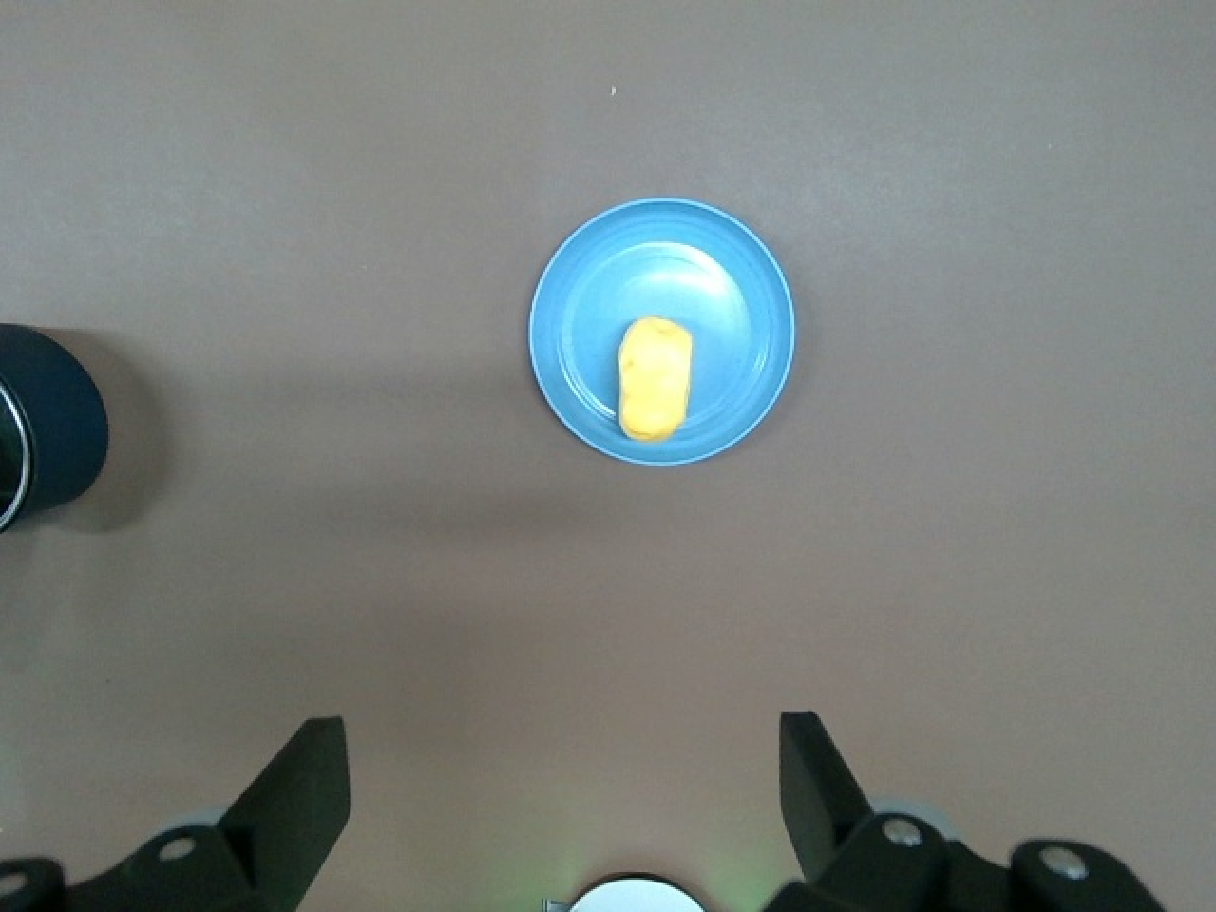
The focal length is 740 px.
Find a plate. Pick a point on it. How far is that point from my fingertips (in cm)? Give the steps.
Where the fingertips would meet: pixel (563, 726), depth ≈ 16.4 cm
Plate: pixel (681, 261), depth ≈ 55.1 cm
Ahead = object depth − fingertip depth = 55.1 − 16.4 = 38.7 cm
Right of the fingertips ≈ 6.2 cm
Down from the fingertips ≈ -20.8 cm
Total distance = √(ahead² + right² + down²) = √(38.7² + 6.2² + (-20.8)²) = 44.4 cm
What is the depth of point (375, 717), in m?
0.67
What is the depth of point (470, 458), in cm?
60.5
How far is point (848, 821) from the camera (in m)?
0.11
